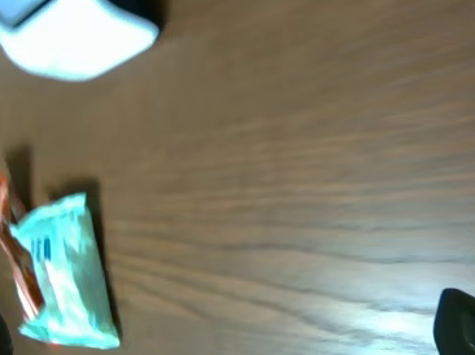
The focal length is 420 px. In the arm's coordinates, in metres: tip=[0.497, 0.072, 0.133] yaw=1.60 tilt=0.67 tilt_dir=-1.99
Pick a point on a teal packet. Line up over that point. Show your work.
Teal packet: pixel (72, 323)
Spot straight below the gripper: (376, 215)
Error right in the picture ≈ -0.211 m
Error up in the picture ≈ -0.110 m
Picture right, in the arm's axes = (cos(yaw), sin(yaw)) = (cos(1.60), sin(1.60)) = (-0.029, 1.000)
Picture up, in the arm's axes = (-sin(yaw), cos(yaw)) = (-1.000, -0.029)
Move = error right · picture right + error up · picture up = -0.211 · (-0.029, 1.000) + (-0.110) · (-1.000, -0.029) = (0.116, -0.208) m
Goal = tip + move = (0.497, 0.072) + (0.116, -0.208) = (0.613, -0.136) m
Distance to move = √(0.116² + (-0.208)²) = 0.238 m
Lined up before the move (within 0.02 m)? 0.238 ≥ 0.02, so no
